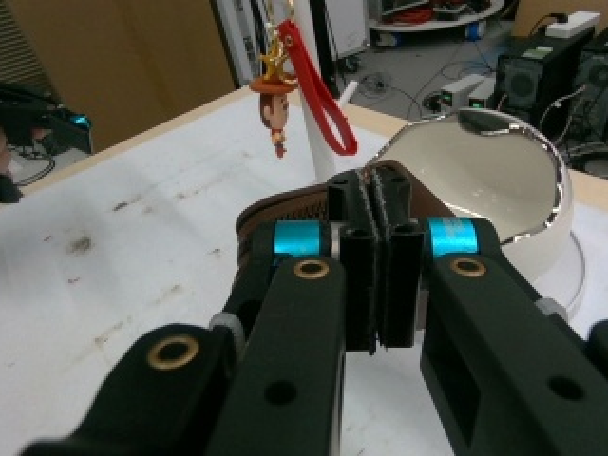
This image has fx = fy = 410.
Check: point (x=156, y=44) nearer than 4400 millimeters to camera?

Yes.

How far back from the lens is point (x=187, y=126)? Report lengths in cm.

63.1 centimeters.

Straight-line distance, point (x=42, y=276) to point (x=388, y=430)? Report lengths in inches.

14.0 inches.

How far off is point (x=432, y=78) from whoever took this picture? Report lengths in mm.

2208 millimeters.

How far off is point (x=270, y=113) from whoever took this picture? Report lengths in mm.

335 millimeters.

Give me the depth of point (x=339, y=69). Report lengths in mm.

2543 millimeters.

